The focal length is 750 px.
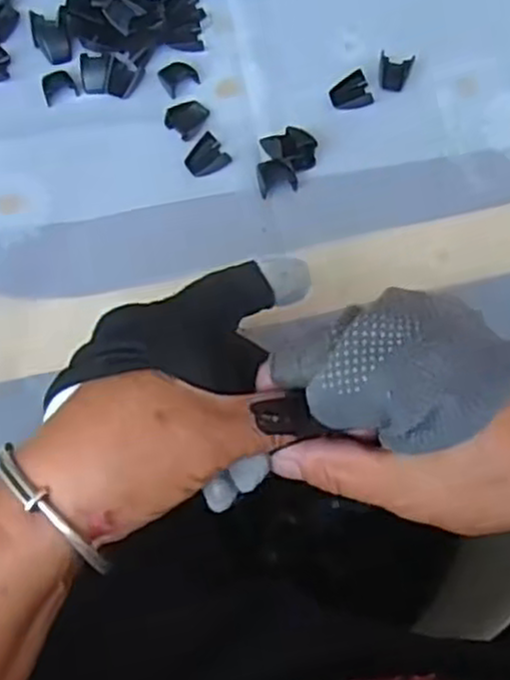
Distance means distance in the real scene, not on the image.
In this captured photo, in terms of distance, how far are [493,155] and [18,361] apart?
0.896 feet

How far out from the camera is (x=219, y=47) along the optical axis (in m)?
0.433

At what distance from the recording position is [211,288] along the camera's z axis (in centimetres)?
30.5

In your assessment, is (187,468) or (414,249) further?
(414,249)

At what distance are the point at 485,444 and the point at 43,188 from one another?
26.4 centimetres

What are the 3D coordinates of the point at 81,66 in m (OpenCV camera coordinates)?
(-0.101, -0.160, 0.423)

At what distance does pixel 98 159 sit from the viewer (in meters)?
0.405

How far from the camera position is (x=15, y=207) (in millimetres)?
392

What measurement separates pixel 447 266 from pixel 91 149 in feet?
0.665

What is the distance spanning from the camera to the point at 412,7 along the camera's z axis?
0.441m

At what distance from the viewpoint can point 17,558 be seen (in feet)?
0.826

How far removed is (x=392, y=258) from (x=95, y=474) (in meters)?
0.201

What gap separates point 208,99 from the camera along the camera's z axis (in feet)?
1.374

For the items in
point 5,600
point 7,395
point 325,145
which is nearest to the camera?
point 5,600

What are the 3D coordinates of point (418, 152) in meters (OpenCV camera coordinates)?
(0.090, -0.103, 0.407)

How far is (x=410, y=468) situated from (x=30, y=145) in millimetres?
274

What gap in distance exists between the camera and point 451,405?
25.2 cm

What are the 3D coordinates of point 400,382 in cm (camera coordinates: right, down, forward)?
(4.8, 1.4, 25.3)

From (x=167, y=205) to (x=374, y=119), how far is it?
126 millimetres

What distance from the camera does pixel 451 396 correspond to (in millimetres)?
253

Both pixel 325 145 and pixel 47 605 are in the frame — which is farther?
pixel 325 145

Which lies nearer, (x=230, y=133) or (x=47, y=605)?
(x=47, y=605)

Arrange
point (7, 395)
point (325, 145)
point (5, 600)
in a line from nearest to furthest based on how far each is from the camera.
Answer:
1. point (5, 600)
2. point (7, 395)
3. point (325, 145)
